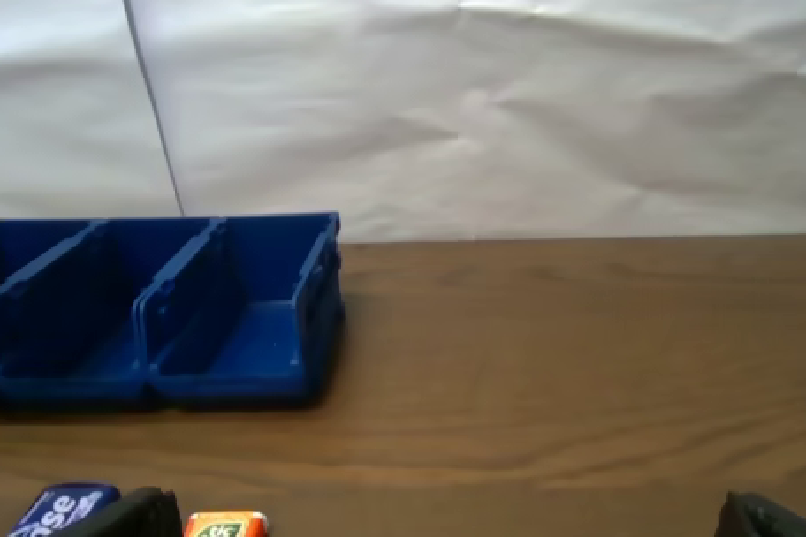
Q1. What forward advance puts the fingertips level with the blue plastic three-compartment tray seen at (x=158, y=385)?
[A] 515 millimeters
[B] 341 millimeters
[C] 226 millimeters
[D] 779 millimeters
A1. [C] 226 millimeters

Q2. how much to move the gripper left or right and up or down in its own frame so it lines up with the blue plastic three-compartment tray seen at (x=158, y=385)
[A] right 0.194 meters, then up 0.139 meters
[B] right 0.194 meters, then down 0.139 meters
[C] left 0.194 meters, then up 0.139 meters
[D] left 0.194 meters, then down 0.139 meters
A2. [D] left 0.194 meters, then down 0.139 meters

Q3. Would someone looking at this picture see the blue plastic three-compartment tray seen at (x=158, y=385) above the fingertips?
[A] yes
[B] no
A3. [A] yes

